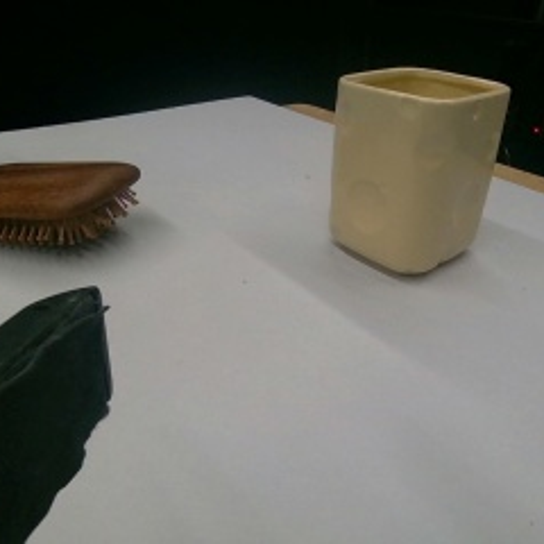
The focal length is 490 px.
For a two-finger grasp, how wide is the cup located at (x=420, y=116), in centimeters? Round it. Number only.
10
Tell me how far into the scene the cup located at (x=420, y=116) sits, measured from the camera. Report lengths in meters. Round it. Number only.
0.25
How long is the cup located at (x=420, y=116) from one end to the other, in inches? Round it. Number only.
5
